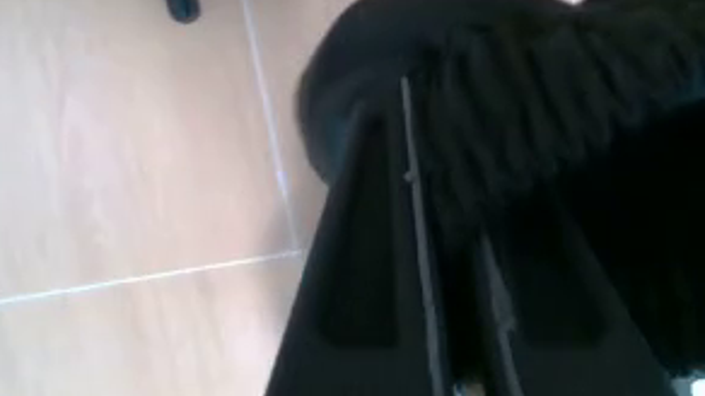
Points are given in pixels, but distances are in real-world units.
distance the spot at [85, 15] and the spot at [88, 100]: 12.1 centimeters.
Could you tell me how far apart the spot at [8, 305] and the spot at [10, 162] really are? 21.6 centimeters.
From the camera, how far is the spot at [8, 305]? 121.6 centimeters.
